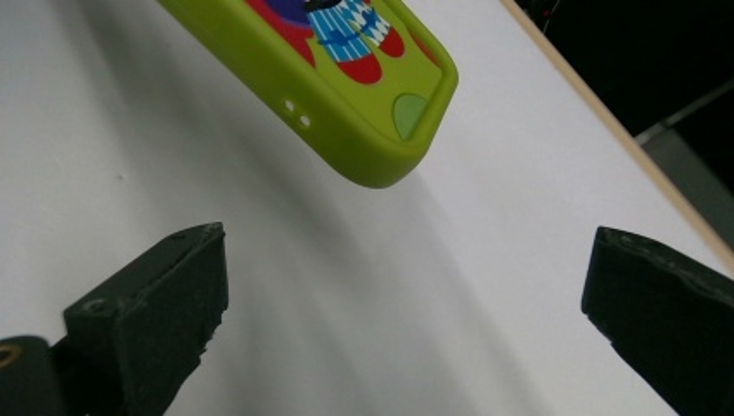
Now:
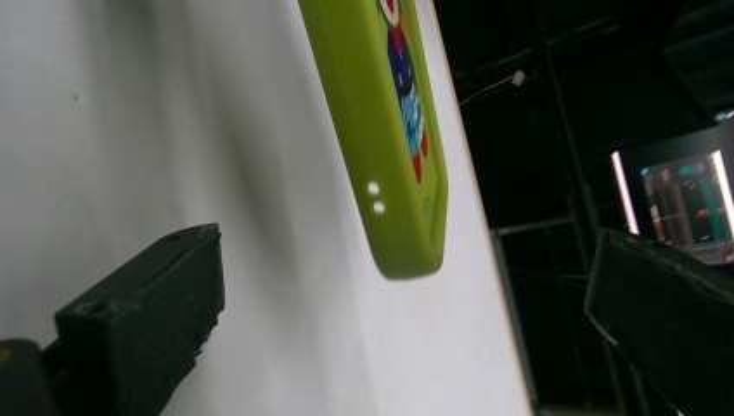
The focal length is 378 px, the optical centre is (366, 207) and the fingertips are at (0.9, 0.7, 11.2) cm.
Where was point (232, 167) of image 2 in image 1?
[265, 174]
